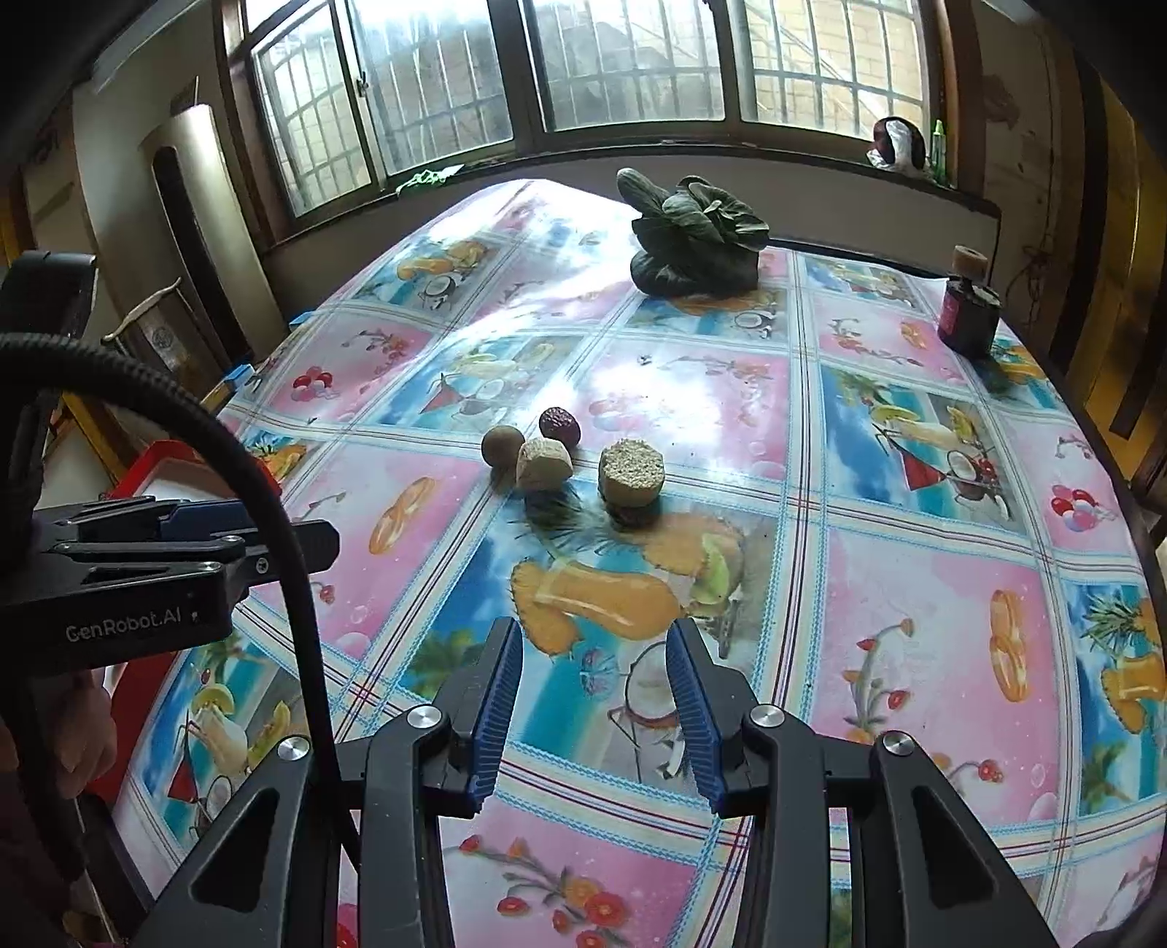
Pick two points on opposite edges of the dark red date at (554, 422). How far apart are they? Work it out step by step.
Physical size: about 2.5 cm
Edges: (540, 415), (581, 437)
Apparent size = sqrt((581 - 540)^2 + (437 - 415)^2) = 47 px
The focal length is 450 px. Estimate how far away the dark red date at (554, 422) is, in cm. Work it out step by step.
Distance = focal length * physical size / apparent size = 450 * 2.5 / 47 = 23.9 cm
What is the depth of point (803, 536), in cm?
18.2
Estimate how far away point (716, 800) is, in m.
0.066
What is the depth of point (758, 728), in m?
0.073
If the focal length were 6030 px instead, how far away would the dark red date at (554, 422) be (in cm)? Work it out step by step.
Distance = focal length * physical size / apparent size = 6030 * 2.5 / 47 = 320.7 cm
